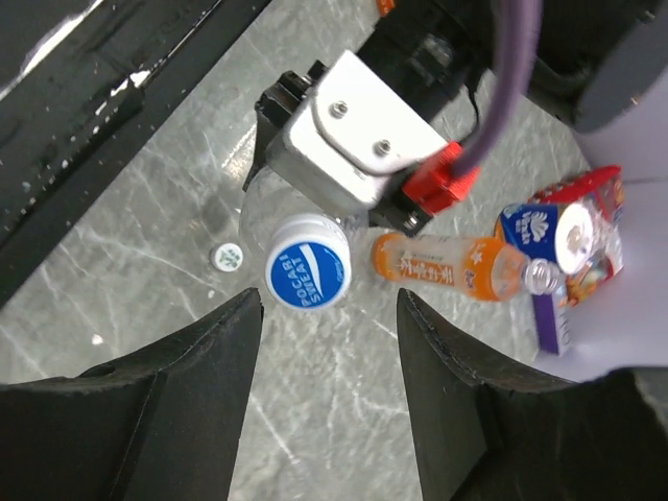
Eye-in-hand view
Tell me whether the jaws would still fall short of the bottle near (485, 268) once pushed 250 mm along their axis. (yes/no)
No

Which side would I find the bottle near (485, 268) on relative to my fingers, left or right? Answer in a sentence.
The bottle near (485, 268) is positioned to the gripper's right.

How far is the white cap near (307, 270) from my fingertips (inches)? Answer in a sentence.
The white cap near (307, 270) sits 0.7 in from the gripper's fingertips.

